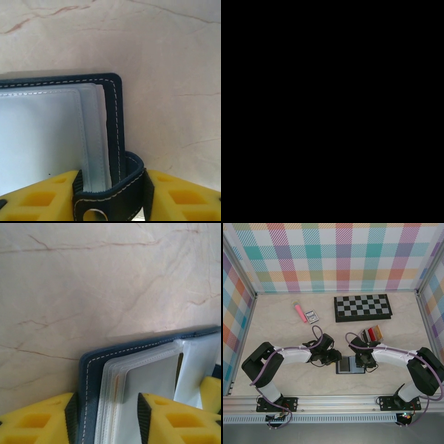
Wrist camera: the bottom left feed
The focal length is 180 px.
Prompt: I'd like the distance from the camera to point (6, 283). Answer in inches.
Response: 2.4 inches

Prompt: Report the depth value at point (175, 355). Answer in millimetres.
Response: 122 millimetres

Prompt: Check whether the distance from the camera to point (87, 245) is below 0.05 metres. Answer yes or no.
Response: No

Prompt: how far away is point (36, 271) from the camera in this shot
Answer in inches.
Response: 2.6 inches

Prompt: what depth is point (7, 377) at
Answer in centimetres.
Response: 7.1 centimetres

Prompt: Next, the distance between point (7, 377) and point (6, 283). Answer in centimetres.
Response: 3.7 centimetres

